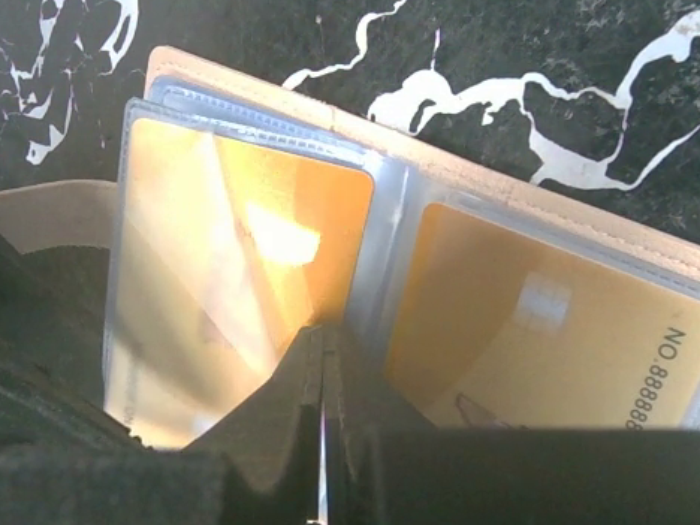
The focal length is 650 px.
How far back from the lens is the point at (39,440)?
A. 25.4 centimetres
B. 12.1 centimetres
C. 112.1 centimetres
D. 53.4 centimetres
B. 12.1 centimetres
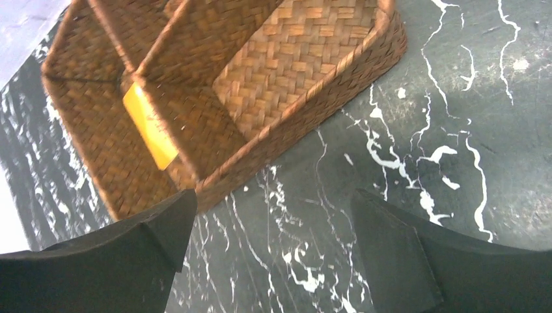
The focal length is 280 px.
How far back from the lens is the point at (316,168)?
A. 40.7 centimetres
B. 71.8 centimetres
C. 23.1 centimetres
C. 23.1 centimetres
